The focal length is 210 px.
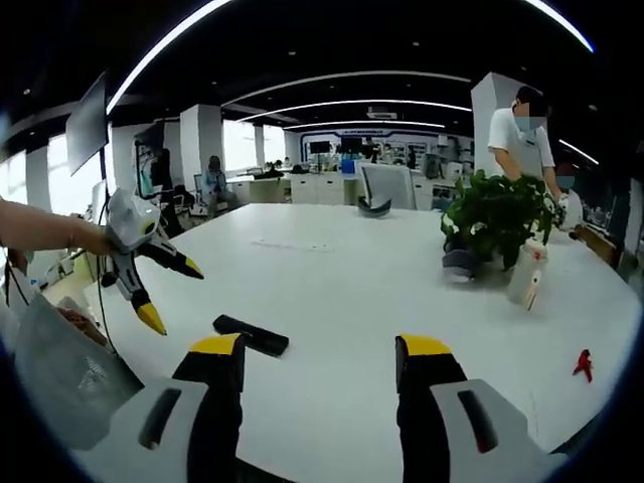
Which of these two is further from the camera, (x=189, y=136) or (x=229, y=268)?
(x=189, y=136)

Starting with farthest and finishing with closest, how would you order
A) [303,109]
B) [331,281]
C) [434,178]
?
[303,109], [434,178], [331,281]

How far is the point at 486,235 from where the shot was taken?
1.328 ft

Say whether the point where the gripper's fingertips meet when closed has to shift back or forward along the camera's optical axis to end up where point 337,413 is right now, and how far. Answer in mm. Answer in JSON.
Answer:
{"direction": "forward", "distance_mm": 74}

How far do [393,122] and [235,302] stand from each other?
19.216ft

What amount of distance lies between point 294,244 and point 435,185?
2519mm

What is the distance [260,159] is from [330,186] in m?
3.22

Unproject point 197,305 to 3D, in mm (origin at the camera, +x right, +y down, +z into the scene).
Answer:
(-282, 150, 411)

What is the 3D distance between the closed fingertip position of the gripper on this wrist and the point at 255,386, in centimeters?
21.8

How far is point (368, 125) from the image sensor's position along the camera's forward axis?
4.92 metres

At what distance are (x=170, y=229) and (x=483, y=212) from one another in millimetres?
2890

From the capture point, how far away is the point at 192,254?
0.68 metres

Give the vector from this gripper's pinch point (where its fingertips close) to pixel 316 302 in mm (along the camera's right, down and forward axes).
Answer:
(-19, 74, 298)

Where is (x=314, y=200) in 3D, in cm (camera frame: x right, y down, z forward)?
(-8.5, -58.0, 305.4)

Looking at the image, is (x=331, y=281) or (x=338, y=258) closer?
(x=331, y=281)

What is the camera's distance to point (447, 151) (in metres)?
4.17

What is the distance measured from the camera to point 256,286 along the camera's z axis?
489 mm

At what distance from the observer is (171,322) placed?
0.34m

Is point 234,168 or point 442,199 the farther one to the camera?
point 234,168

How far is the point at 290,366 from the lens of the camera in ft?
0.91

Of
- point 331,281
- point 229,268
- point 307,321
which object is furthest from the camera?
point 229,268

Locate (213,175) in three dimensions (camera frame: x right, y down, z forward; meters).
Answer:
(-1.826, -1.112, 3.177)

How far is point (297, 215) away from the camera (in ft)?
3.46

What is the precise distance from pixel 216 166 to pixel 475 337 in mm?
3980

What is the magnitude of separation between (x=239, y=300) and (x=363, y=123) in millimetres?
5705

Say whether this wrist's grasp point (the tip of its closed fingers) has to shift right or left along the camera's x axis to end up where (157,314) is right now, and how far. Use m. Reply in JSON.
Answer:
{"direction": "left", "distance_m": 0.228}

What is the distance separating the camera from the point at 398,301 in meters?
0.41
